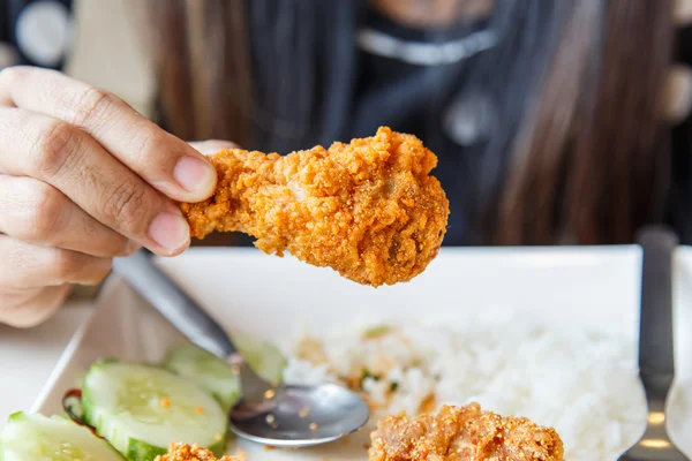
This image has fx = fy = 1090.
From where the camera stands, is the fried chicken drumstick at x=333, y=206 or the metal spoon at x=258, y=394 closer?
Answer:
the fried chicken drumstick
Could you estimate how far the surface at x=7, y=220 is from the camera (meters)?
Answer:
about 0.409 m
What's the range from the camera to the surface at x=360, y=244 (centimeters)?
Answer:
about 38.6 cm
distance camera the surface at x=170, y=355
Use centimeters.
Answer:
about 49.7 cm
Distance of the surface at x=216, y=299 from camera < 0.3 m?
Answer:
no
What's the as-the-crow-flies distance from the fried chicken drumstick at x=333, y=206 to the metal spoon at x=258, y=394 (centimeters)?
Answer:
about 12.5 cm
